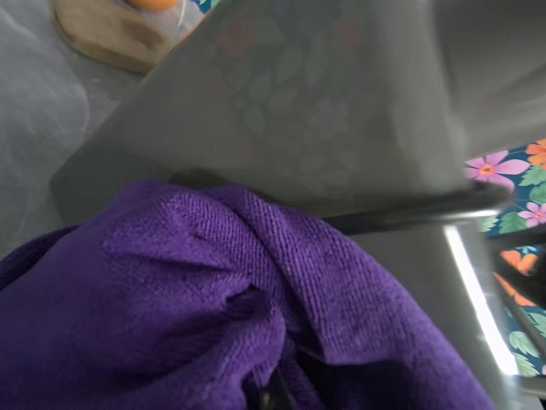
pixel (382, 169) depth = 7.5 centimeters
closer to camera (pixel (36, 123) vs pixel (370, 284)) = Pixel (370, 284)
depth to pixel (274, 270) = 7.3 centimeters
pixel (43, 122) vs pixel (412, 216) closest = Pixel (412, 216)
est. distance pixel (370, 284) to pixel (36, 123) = 29.4 centimeters
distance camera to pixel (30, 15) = 20.3 centimeters
